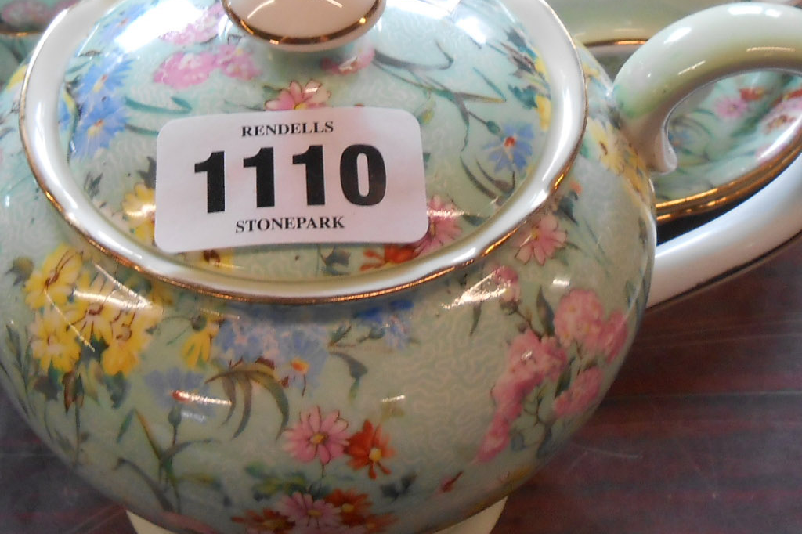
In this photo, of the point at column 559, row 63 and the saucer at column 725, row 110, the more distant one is the saucer at column 725, row 110.
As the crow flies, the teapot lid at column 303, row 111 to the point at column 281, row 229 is 2.3 cm.
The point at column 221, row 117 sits 28.1 cm from the camera.
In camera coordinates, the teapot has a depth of 27.1 cm.
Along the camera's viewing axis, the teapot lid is 28.1 cm out.
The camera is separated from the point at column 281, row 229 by 27.1 cm.
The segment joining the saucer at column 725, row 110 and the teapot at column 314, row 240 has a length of 18.8 cm.
